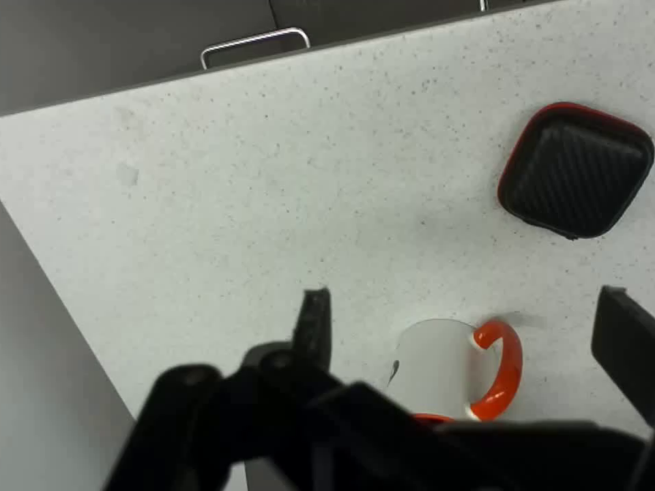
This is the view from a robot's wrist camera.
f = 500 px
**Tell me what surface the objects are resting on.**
They are on a pale, speckled countertop.

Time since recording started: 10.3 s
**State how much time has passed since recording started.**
10.3 s

**the depth at pixel (645, 61)? (Unit: cm)**
26.1 cm

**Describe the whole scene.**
A pale speckled countertop is seen from above, with dark grey cabinet fronts and metal handles along the top edge. A white mug with an orange-red handle and a black case with red trim are on the counter. Black gripper parts cover much of the bottom of the view.

**the worktop at (232, 225) or the black case at (577, 174) nearer to camera**
the black case

**Identify the one closer to the camera: the mug cup at (437, 362) or pixel (67, 150).**
the mug cup at (437, 362)

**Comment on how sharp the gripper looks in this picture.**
The black gripper in the foreground looks dark and somewhat blurry.

